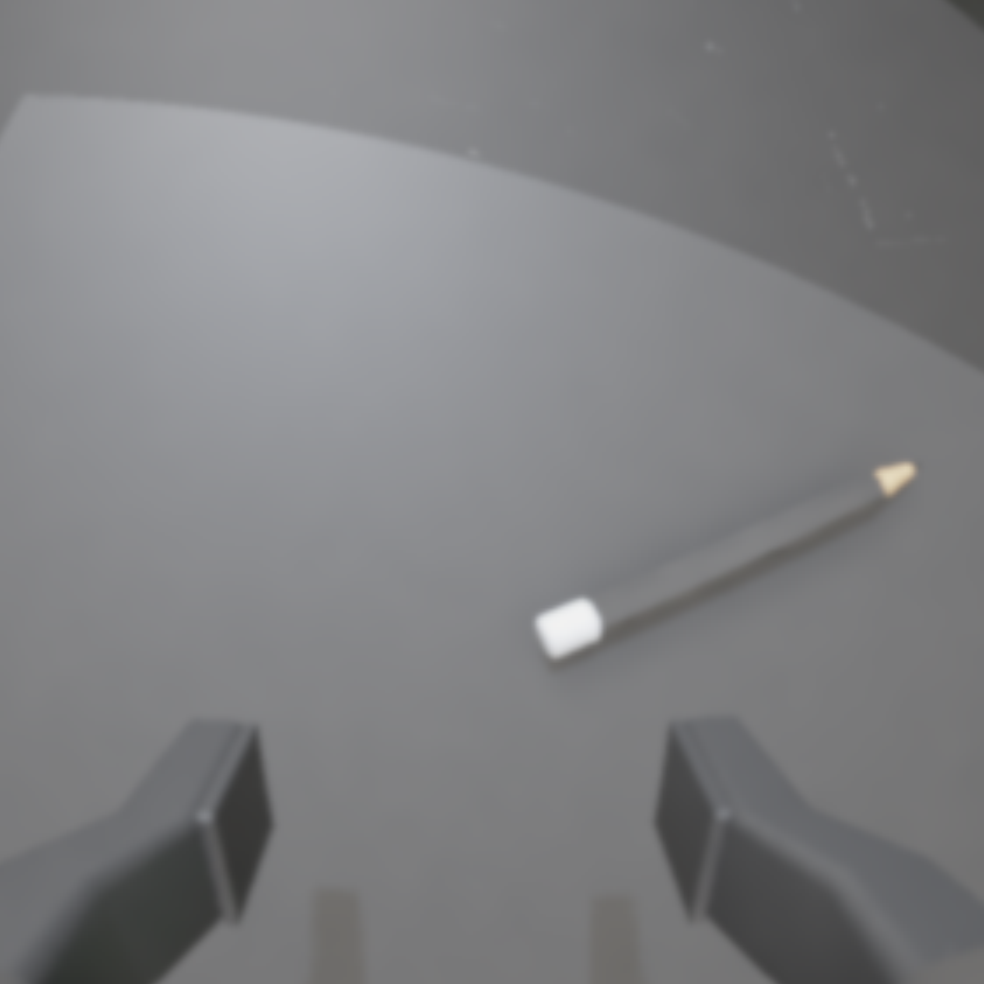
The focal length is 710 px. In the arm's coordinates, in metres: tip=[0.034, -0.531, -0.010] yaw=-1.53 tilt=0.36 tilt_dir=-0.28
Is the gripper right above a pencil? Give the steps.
Pencil: pixel (716, 562)
Spot straight below the gripper: (426, 696)
Gap right in the image: about 0.078 m
Gap up in the image: about 0.035 m
Image right, in the arm's axes = (cos(yaw), sin(yaw)) = (cos(-1.53), sin(-1.53)) = (0.041, -0.999)
Image up, in the arm's axes = (-sin(yaw), cos(yaw)) = (0.999, 0.041)
Move = gap right * image right + gap up * image up = 0.078 * (0.041, -0.999) + 0.035 * (0.999, 0.041) = (0.038, -0.076) m
Goal = tip + move = (0.034, -0.531) + (0.038, -0.076) = (0.072, -0.607) m
Length of the move = sqrt(0.038^2 + (-0.076)^2) = 0.085 m
Lined up (within 0.02 m)? 0.085 >= 0.02, so no
